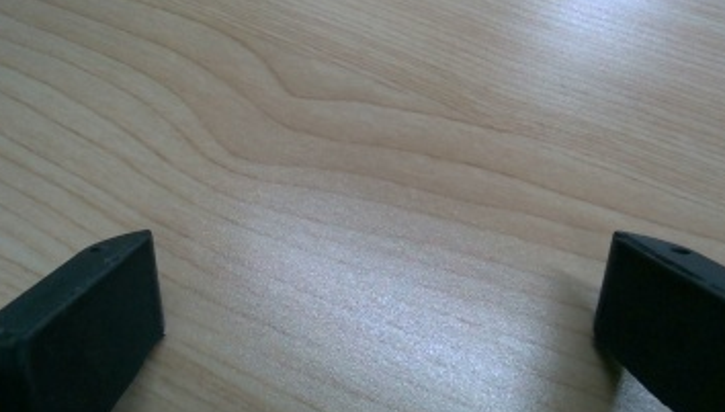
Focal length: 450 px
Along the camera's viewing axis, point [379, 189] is 12 centimetres out.
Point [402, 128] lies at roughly 12 centimetres from the camera.
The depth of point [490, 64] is 14 centimetres.
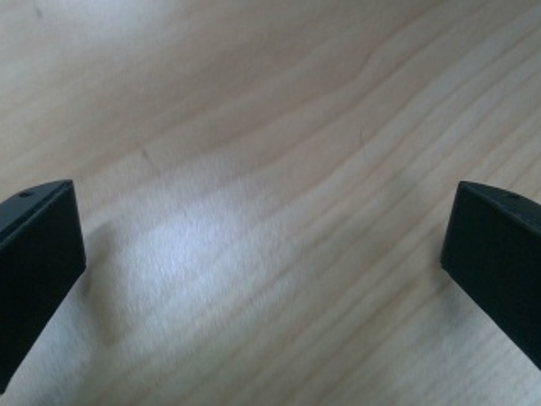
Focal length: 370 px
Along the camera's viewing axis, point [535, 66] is 14 centimetres out.
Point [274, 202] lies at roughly 11 centimetres from the camera.
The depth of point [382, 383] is 9 centimetres.
